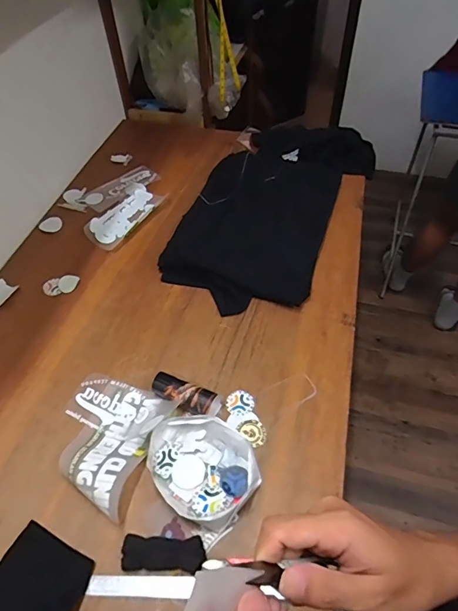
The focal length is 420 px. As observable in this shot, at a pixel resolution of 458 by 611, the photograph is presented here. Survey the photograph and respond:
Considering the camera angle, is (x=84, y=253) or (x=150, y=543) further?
(x=84, y=253)

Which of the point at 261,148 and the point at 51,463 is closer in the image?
the point at 51,463

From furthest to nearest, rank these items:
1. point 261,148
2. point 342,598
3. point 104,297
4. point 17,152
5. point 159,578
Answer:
point 17,152 > point 261,148 > point 104,297 > point 159,578 > point 342,598

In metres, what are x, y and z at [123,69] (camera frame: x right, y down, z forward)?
(-0.378, -0.843, 1.505)

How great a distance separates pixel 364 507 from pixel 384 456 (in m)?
0.226

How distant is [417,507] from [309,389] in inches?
37.52

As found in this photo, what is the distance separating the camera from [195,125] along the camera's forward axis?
153.6cm

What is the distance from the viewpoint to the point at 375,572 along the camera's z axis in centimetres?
24.8

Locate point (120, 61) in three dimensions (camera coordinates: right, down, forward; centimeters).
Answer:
(-38.1, -85.8, 148.4)

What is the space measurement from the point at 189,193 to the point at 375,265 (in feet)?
3.725

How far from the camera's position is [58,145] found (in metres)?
1.578

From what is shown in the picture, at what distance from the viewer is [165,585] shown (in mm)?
653

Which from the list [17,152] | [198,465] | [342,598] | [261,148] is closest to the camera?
[342,598]

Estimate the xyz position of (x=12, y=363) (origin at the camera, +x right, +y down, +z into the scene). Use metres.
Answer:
(-0.464, 0.125, 0.904)

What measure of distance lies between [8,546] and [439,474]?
142.4cm

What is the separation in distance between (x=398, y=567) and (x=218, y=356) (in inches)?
26.56

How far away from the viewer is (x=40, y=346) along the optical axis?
0.937 m

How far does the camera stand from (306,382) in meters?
0.878

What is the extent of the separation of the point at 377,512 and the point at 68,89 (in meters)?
1.805

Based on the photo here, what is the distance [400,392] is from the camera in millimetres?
1730

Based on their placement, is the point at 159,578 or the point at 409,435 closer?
the point at 159,578

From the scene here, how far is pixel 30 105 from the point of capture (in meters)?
1.480

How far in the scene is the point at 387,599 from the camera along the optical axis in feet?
0.803
